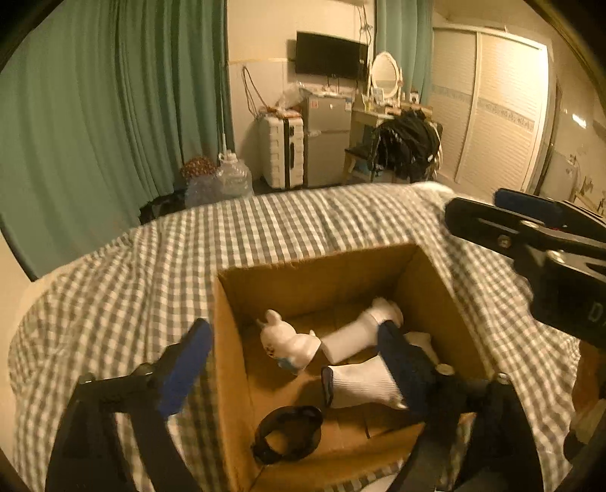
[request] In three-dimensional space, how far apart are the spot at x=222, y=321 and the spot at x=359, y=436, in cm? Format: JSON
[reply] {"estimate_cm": 19.2}
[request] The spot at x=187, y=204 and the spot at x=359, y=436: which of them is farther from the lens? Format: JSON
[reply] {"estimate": "spot at x=187, y=204"}
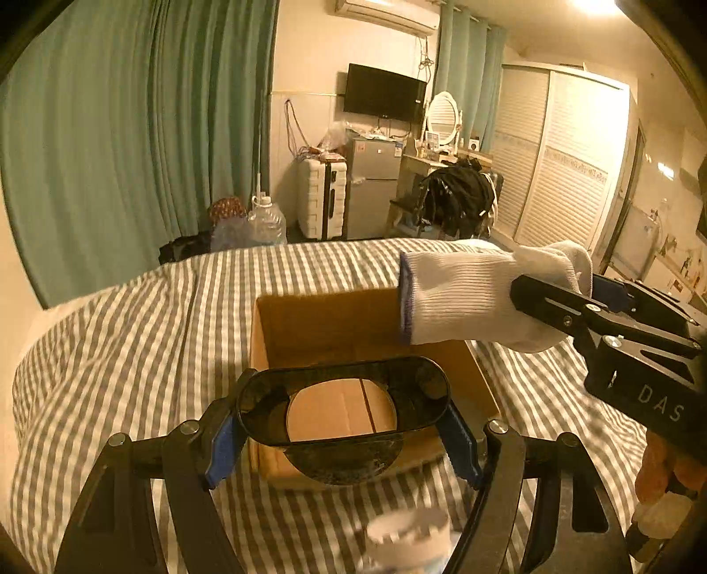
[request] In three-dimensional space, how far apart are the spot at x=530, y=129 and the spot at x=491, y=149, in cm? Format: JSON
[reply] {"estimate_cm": 58.4}
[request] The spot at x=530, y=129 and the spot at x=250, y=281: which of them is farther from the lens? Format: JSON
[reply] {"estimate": "spot at x=530, y=129"}
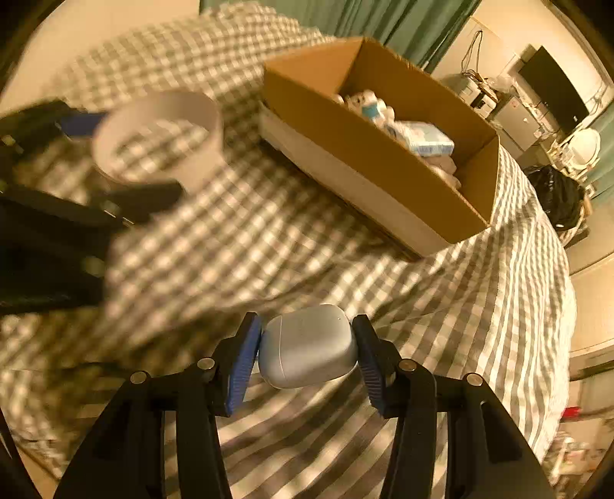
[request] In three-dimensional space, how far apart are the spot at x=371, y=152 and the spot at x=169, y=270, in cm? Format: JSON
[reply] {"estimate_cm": 18.2}
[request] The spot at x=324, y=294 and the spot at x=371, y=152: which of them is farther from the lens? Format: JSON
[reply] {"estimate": "spot at x=324, y=294"}
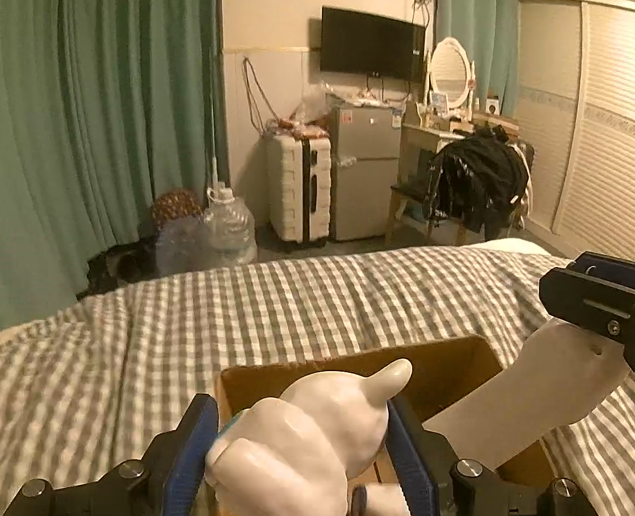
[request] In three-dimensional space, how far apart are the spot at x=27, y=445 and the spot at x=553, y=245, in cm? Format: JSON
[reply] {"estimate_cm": 295.0}
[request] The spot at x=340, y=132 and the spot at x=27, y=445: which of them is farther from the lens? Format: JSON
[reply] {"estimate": "spot at x=340, y=132"}
